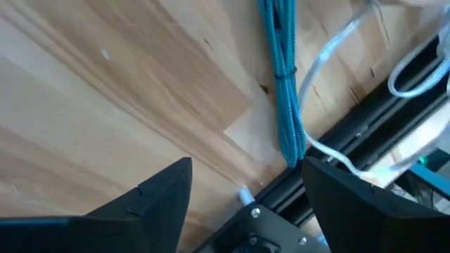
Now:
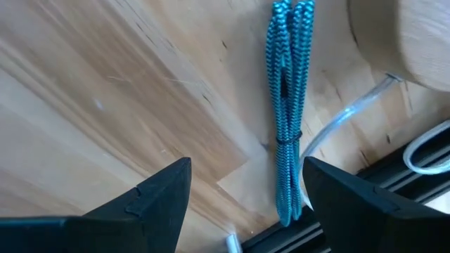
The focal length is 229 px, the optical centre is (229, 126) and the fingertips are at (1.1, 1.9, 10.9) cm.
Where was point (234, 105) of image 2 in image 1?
[233, 47]
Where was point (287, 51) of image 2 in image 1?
out of view
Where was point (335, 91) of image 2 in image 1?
[320, 25]
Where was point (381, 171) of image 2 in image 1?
[370, 105]
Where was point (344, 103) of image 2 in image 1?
[329, 37]
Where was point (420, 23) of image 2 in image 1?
out of view
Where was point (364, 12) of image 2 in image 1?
out of view
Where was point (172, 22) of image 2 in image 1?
out of view
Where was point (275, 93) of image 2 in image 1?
[269, 24]
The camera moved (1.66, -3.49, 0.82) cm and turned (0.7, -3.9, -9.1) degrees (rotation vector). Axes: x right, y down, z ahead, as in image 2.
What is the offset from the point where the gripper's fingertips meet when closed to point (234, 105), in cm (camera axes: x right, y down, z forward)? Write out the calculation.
Same point in image 1: (233, 47)
Lens distortion: small
Without the rotation = (233, 47) rotated by (-0.7, 3.9, 9.1) degrees = (261, 53)
Parallax in y = 53 - 105 = -52 px
Pixels from centre = 53 - 126 = -73 px
Depth = (focal length * move down - pixels from centre * move ahead) / parallax = (229 * (-3.49) - (-73) * 0.82) / (-52) = (-799.21 - (-59.86)) / (-52) = -739.35 / (-52) = 14.2 cm
Right of the camera = (x - centre x) * depth / focal length = (234 - 229) * 14.2 / 229 = 0.3 cm
Down from the camera = (y - centre y) * depth / focal length = (105 - 126) * 14.2 / 229 = -1.3 cm
Offset = (right, down, depth) - fingertips = (0.3, -1.3, 14.2) - (1.1, 1.9, 10.9) = (-0.8, -3.2, 3.3) cm
Between the fingers? no
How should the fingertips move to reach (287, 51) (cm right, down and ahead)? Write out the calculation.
Same point in image 1: out of view, so can't triangulate
Estimated depth ≈ 11.4 cm
Right of the camera = (x - centre x) * depth / focal length = (287 - 229) * 11.4 / 229 = 2.9 cm
Down from the camera = (y - centre y) * depth / focal length = (51 - 126) * 11.4 / 229 = -3.7 cm
Offset = (right, down, depth) - fingertips = (2.9, -3.7, 11.4) - (1.1, 1.9, 10.9) = (1.8, -5.6, 0.5) cm
Between the fingers? no
